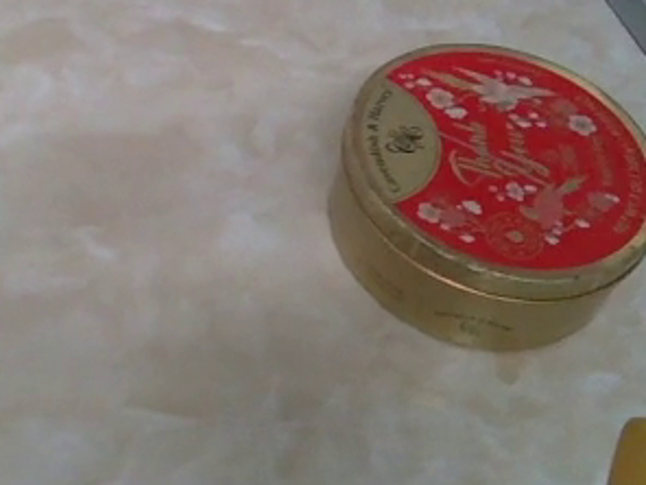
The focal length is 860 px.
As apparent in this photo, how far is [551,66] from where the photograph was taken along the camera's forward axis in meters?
0.308

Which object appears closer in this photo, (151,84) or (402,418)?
(402,418)

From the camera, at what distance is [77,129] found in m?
0.307

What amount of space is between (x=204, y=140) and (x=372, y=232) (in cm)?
8.1

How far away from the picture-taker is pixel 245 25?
35.6cm

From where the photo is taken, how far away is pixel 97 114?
0.313 metres

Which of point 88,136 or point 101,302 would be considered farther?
point 88,136

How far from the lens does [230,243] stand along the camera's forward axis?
289 mm

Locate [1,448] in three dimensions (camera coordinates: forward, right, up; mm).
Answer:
(235, -90, -58)

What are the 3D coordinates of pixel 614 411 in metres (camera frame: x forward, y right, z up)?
(0.279, 0.085, -0.049)

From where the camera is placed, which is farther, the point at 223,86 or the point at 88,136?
the point at 223,86

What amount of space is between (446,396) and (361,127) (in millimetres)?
86

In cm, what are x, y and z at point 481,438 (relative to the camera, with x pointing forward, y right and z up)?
(26.6, 4.4, -5.6)

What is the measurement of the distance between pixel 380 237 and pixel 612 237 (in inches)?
2.63

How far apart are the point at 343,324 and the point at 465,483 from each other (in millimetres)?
57

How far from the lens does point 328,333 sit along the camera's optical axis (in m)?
0.277

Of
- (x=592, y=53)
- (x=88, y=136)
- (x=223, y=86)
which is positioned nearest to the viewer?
(x=88, y=136)

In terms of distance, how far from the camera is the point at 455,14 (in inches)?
15.05

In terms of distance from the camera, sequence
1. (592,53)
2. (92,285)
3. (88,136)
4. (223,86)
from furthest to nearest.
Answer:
1. (592,53)
2. (223,86)
3. (88,136)
4. (92,285)

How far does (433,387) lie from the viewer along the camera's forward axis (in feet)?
0.894

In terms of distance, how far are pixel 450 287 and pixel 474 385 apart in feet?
0.113

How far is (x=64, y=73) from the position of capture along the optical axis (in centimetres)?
32.2

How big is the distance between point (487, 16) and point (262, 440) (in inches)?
8.87
